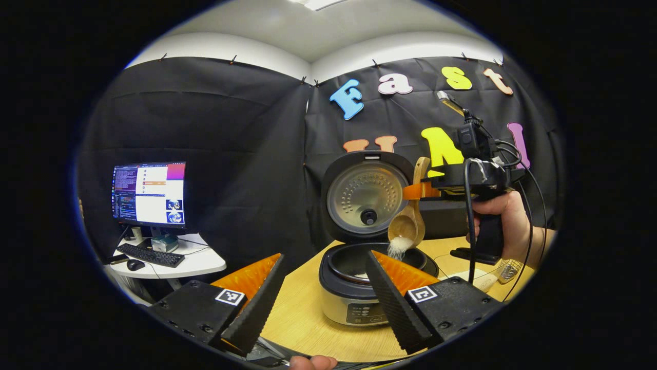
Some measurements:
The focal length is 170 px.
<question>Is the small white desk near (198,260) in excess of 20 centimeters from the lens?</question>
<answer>yes</answer>
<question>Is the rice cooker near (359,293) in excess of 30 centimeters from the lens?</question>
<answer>no</answer>
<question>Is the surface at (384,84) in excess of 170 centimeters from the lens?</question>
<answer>no</answer>
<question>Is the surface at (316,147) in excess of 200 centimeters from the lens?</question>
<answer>no</answer>
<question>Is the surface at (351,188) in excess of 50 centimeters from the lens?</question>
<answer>no</answer>
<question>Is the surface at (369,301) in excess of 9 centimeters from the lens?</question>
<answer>yes</answer>
